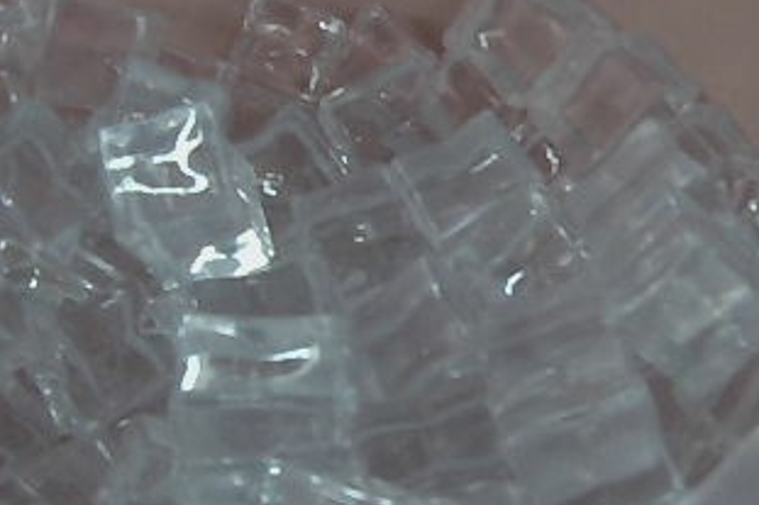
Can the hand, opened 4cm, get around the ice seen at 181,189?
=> Yep.
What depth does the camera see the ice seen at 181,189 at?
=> Approximately 189mm.
